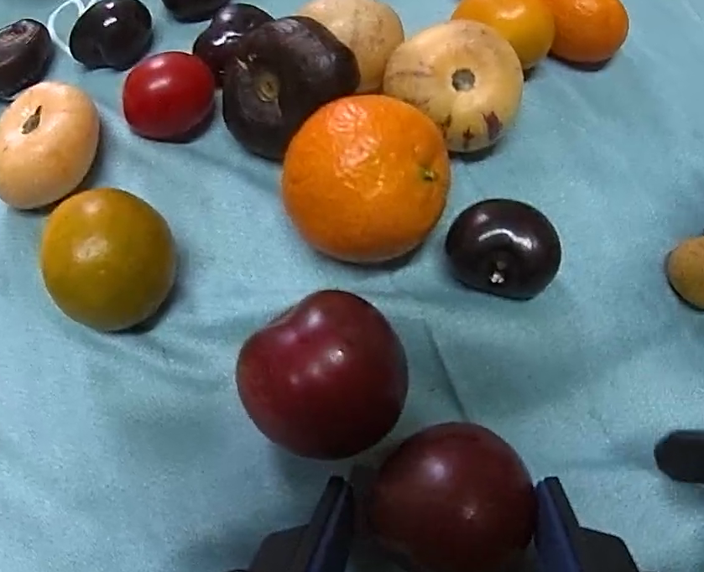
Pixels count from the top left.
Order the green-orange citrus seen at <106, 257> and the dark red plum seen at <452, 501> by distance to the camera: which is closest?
the dark red plum
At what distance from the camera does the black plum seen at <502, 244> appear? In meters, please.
0.135 m
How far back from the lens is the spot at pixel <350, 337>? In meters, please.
0.108 m
